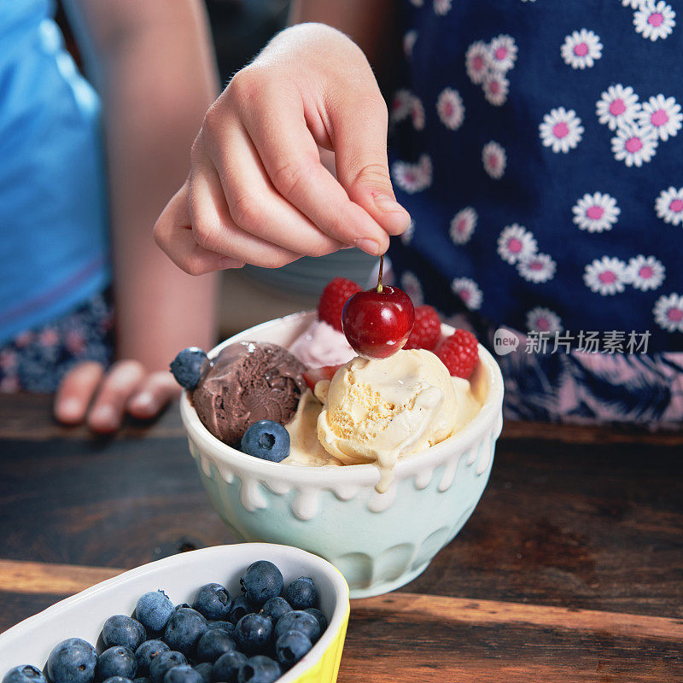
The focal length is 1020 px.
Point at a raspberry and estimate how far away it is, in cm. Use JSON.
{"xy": [335, 300], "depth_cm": 44.3}
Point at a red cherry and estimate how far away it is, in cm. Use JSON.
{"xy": [378, 321], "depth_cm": 37.3}
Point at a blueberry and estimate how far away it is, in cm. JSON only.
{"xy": [299, 625], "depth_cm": 34.4}
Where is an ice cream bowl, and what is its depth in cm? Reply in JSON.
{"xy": [349, 491], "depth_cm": 36.5}
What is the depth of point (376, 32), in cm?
56.6
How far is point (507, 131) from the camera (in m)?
0.497
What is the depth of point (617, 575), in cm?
40.9
